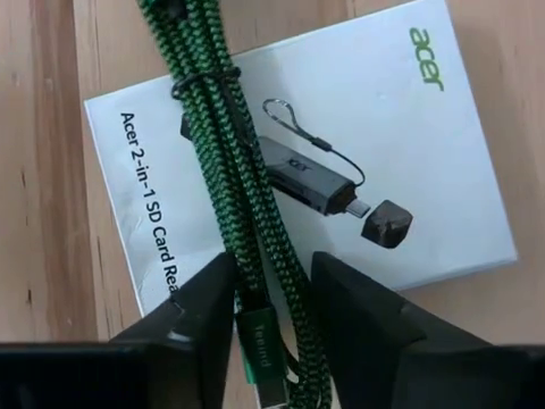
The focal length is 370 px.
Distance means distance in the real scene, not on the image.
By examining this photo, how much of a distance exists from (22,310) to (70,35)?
0.101m

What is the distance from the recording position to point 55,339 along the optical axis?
12.6 centimetres

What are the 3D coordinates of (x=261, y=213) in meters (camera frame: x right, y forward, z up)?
(-0.003, 0.104, -0.002)

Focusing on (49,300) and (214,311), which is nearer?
(214,311)

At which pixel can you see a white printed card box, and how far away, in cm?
[392, 149], 11.3 cm

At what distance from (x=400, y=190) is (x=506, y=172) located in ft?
0.134

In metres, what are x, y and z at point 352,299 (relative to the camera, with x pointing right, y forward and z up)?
(0.017, 0.078, -0.020)

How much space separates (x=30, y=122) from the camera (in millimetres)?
127

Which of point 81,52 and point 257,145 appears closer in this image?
point 257,145

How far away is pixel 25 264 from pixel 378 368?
0.407ft

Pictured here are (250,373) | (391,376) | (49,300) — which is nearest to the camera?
(391,376)

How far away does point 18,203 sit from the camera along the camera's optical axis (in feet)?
0.416

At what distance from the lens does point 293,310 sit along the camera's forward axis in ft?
0.342

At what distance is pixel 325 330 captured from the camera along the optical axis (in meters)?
0.092

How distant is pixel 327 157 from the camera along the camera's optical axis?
113 mm

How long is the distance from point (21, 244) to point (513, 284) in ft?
0.559

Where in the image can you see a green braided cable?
(223, 149)

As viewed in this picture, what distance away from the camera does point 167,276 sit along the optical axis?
114mm

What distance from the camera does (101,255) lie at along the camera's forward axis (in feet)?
0.414
